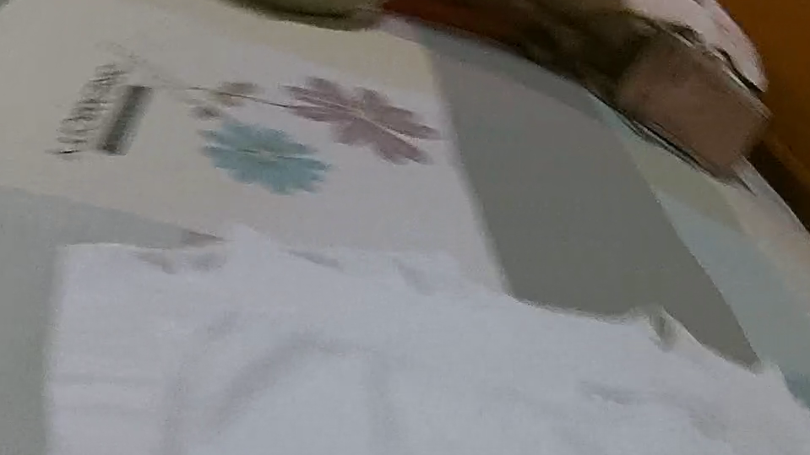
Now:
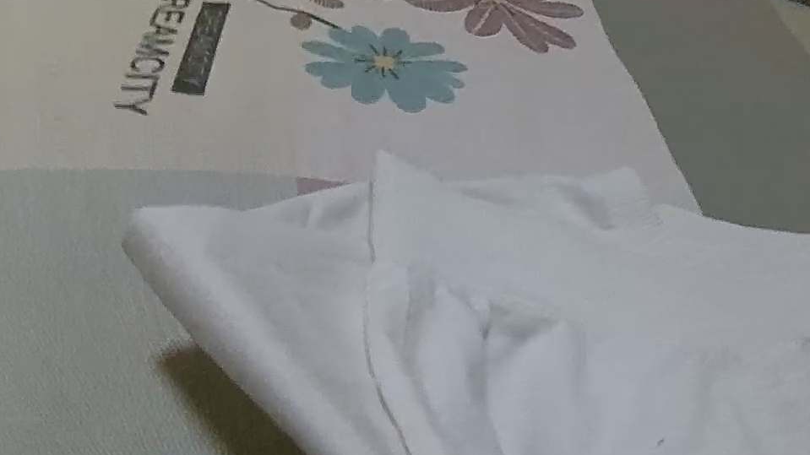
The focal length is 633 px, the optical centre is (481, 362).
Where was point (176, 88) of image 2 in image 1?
[100, 147]
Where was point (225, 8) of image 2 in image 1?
[144, 91]
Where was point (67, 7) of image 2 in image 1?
[21, 63]
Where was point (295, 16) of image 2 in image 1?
[199, 108]
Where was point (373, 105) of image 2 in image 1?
[251, 186]
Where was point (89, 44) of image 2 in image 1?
[35, 98]
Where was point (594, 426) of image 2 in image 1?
[392, 428]
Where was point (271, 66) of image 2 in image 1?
[175, 144]
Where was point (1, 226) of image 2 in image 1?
out of view
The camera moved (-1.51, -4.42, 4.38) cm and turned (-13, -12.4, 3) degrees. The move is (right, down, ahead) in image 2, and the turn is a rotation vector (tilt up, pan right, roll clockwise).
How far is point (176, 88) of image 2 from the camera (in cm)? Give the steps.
In image 1: (100, 147)
Lens distortion: too large to triangulate
Depth ≈ 20.8 cm
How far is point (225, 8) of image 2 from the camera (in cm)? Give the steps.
In image 1: (144, 91)
Lens distortion: too large to triangulate
Depth ≈ 24.3 cm
